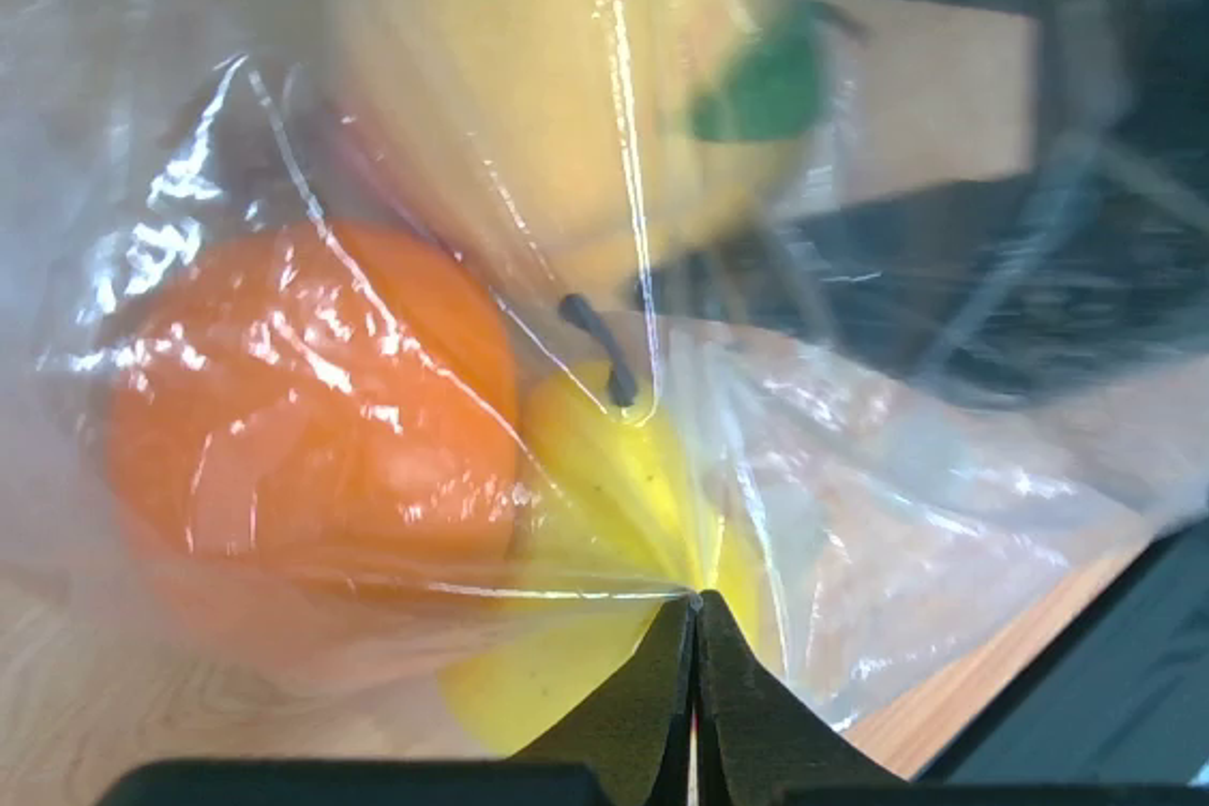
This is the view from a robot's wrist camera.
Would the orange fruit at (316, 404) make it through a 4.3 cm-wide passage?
no
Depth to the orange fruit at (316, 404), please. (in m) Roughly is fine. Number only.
0.18
